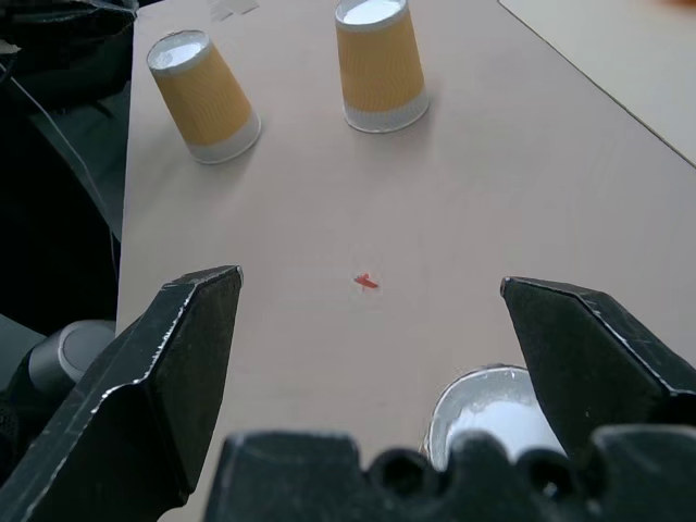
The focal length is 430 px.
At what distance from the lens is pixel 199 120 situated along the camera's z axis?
0.349 m

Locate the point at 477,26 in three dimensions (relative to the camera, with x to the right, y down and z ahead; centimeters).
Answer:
(13.5, -23.1, 42.3)

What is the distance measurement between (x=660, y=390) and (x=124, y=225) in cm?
38.1

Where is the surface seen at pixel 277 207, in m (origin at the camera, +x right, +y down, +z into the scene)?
(-0.050, -0.041, 0.335)

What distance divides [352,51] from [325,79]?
12.0 cm

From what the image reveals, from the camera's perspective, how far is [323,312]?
0.270 meters

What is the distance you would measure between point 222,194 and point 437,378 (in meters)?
0.232

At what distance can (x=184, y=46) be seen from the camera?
0.328m

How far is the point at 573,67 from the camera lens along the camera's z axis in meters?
0.356

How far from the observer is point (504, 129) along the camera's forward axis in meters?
0.330

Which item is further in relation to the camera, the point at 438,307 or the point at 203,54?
the point at 203,54

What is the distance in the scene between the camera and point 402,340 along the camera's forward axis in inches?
9.74

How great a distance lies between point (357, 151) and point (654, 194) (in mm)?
208

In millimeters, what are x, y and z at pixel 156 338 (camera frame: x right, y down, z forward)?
(-27, 12, 63)

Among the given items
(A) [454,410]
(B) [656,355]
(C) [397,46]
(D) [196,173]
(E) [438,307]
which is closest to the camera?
(B) [656,355]

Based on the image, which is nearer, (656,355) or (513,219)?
(656,355)

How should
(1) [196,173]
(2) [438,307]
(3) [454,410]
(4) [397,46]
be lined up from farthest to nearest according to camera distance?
(1) [196,173], (4) [397,46], (2) [438,307], (3) [454,410]

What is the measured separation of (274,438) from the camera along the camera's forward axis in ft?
0.160

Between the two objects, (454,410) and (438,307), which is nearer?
(454,410)

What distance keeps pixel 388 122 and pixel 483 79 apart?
0.333 feet

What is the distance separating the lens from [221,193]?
360 mm

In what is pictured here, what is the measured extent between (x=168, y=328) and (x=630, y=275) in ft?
0.841

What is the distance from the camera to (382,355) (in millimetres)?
245
